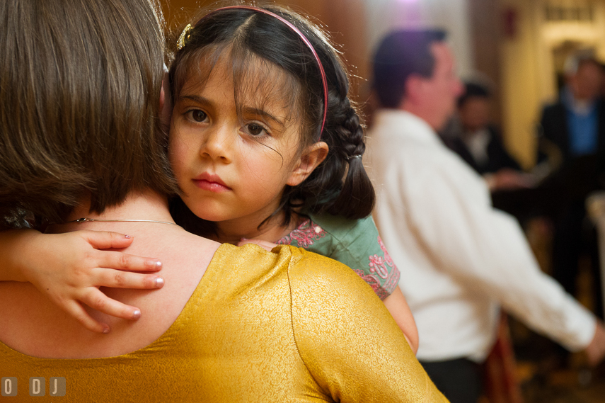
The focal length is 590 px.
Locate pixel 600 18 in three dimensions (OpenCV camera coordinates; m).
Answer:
(2.91, -1.79, 5.85)

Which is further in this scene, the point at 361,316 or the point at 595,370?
the point at 595,370

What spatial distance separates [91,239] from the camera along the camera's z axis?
2.40 ft

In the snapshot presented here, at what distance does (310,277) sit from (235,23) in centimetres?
47

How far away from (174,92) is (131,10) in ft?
0.69

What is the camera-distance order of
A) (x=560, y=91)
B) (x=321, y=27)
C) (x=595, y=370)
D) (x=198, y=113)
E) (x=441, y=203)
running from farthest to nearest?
1. (x=560, y=91)
2. (x=595, y=370)
3. (x=441, y=203)
4. (x=321, y=27)
5. (x=198, y=113)

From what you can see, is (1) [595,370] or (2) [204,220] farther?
(1) [595,370]

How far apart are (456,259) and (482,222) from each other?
0.16 m

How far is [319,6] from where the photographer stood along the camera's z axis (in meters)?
5.14

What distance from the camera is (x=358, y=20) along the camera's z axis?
5207 mm

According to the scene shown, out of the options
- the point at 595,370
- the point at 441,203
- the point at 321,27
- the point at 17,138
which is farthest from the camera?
the point at 595,370

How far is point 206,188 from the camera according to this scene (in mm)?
922

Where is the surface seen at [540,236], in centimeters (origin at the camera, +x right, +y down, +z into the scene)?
(199, 30, 501)

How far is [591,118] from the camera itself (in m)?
5.15

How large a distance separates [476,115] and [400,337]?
4.80 m

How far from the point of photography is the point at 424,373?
0.80 metres

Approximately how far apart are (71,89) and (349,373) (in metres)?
0.47

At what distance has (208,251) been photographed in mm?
737

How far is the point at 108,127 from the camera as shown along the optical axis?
0.72m

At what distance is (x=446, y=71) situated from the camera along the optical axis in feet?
8.02

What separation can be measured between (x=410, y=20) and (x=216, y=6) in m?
4.51

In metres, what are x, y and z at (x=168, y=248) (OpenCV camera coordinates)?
(-0.17, 0.06, 0.74)
